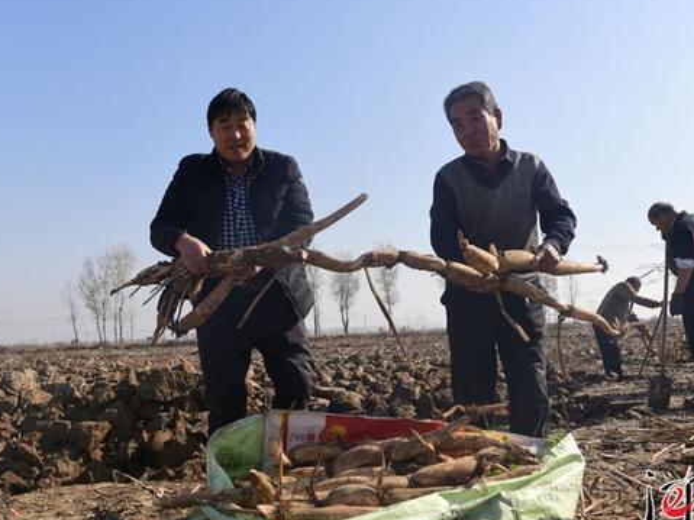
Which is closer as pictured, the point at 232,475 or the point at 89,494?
the point at 232,475

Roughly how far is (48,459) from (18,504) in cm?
71

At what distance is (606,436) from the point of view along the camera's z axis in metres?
4.58

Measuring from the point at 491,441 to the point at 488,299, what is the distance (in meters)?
0.98

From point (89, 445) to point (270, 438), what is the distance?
7.66ft

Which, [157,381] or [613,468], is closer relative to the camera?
[613,468]

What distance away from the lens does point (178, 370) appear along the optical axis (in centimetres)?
563

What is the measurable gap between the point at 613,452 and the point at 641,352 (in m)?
10.2

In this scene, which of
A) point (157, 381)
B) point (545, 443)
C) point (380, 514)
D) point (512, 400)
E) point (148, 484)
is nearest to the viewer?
point (380, 514)

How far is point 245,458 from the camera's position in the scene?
2648 millimetres

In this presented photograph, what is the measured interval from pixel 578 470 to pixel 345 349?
17.5 m

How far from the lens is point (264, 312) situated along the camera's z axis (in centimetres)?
309

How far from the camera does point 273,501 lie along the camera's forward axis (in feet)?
7.00

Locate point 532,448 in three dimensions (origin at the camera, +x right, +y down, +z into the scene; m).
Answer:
(0.75, 0.77, 2.52)

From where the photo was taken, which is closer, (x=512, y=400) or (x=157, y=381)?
(x=512, y=400)

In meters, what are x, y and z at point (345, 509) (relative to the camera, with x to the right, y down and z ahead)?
(0.00, 0.80, 2.02)

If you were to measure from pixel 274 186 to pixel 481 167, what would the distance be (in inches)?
44.8

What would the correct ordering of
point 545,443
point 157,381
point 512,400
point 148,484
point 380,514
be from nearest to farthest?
point 380,514, point 545,443, point 512,400, point 148,484, point 157,381

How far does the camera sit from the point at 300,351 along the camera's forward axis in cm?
322

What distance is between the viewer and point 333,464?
2518 millimetres

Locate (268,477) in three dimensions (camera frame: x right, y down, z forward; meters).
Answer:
(-0.29, 0.81, 2.36)

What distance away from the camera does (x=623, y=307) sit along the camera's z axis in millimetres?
8757

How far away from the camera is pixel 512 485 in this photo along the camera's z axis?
80.4 inches
